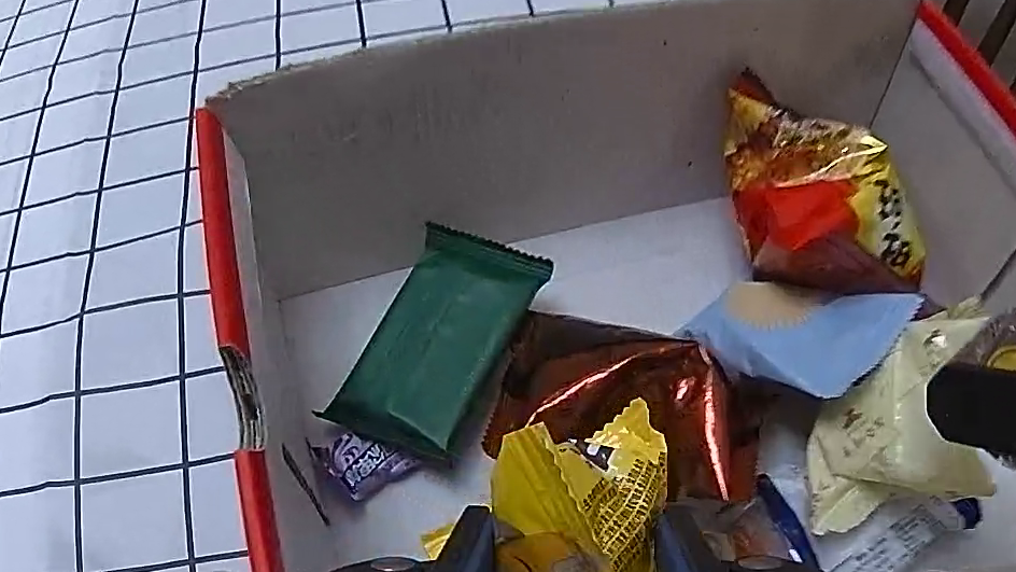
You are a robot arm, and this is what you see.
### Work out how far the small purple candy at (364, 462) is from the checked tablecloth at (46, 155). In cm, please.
Estimated: 25.9 centimetres.

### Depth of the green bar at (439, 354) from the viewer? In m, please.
It's 0.279 metres away.

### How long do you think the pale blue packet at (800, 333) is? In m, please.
Somewhere around 0.077 metres.

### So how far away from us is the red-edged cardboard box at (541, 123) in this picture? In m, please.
The depth is 0.287 metres.

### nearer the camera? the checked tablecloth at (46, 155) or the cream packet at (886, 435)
The cream packet, I think.

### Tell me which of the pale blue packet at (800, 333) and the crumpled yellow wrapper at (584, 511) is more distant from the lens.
The more distant is the pale blue packet.

